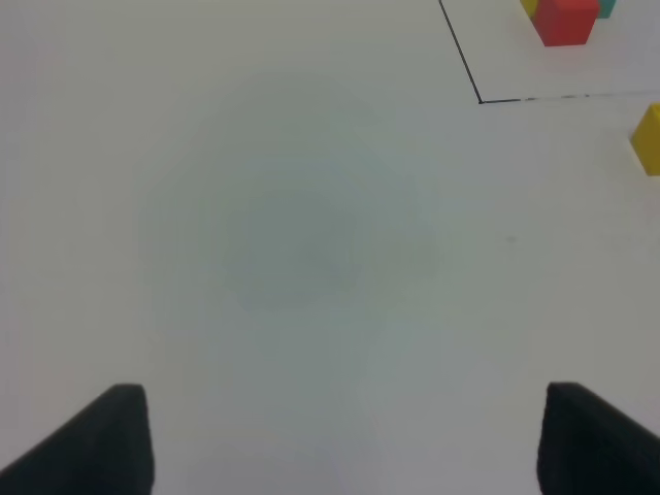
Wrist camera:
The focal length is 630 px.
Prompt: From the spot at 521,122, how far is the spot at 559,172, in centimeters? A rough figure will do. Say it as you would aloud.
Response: six centimetres

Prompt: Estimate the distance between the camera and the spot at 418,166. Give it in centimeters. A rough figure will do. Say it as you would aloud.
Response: forty-nine centimetres

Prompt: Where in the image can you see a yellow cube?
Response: 649,137

